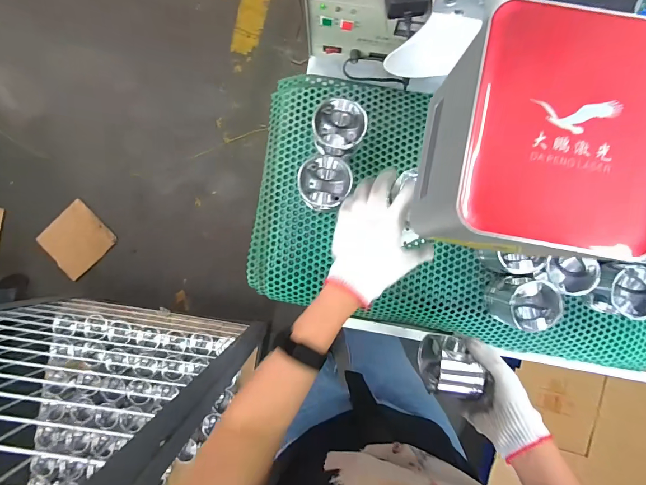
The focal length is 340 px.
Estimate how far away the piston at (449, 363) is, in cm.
46.6
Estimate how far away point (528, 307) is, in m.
0.489
